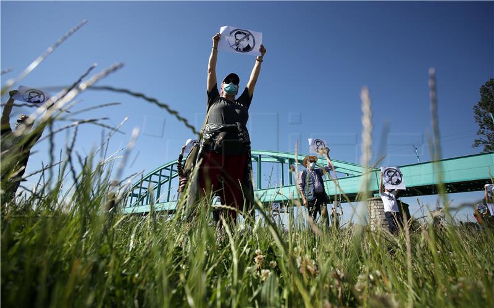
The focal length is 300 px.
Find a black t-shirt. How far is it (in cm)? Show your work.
Position in the image: (229, 115)
Endpoints: (217, 85), (236, 153)
Apparent span = sqrt((236 - 217)**2 + (153 - 85)**2) = 71 px
Real span ~ 70.3 cm
Depth = focal length * real span / apparent span = 300 * 70.3 / 71 = 297.0 cm
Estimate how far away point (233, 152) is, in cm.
278.2
